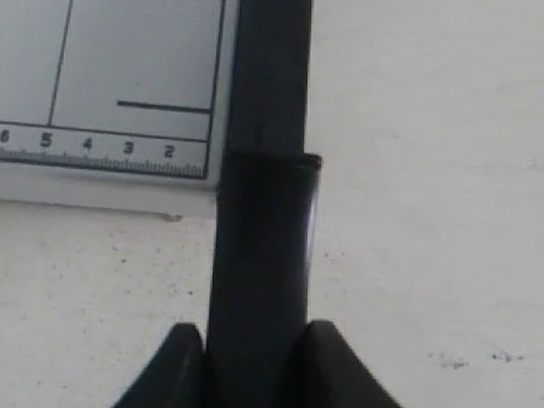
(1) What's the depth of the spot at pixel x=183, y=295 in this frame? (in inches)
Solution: The spot at pixel x=183, y=295 sits about 7.0 inches away.
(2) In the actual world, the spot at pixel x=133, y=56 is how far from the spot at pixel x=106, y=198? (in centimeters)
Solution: Estimated: 3.8 centimeters.
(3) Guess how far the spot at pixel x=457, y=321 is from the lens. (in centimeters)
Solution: The spot at pixel x=457, y=321 sits about 18.0 centimeters away.
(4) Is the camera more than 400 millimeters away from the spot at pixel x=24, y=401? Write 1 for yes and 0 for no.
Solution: 0
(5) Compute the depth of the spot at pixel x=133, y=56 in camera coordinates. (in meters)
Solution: 0.155 meters, roughly.
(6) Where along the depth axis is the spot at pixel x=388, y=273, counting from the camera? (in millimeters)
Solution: It's about 182 millimeters away.
